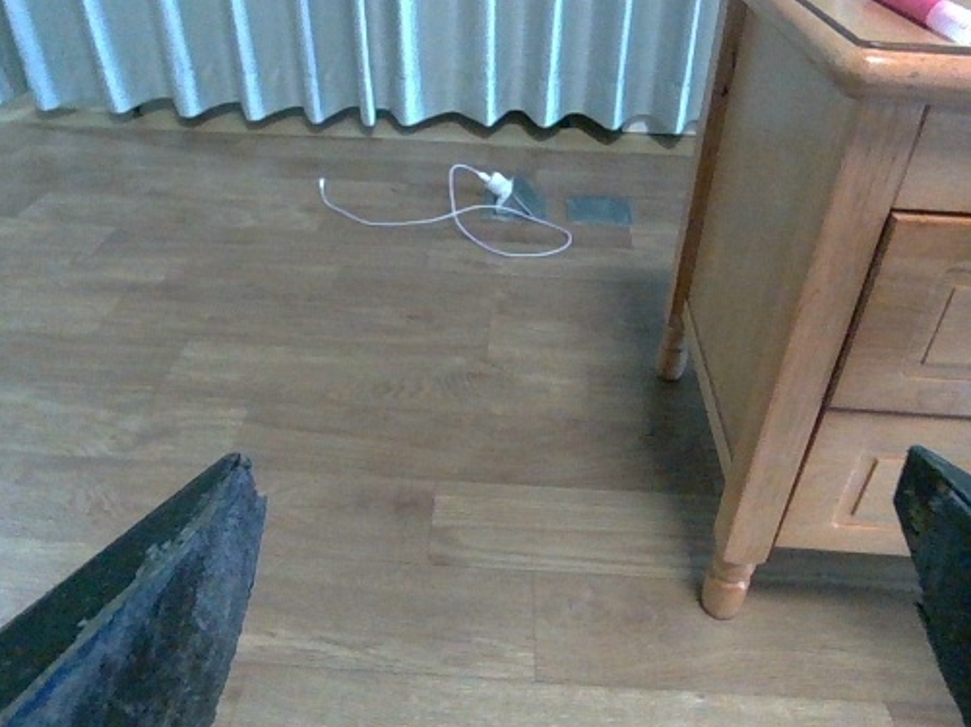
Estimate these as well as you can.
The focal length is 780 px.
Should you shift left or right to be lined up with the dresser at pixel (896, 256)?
right
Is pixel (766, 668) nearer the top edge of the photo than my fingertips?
no
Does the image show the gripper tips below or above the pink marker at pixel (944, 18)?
below
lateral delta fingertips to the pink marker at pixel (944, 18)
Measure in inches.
9.2 in right
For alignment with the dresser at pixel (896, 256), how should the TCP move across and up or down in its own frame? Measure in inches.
9.2 in right, then 5.0 in down
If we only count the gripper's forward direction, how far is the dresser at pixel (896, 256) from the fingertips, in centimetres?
34.7 cm
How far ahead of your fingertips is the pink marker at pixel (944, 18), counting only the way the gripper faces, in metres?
0.361 m
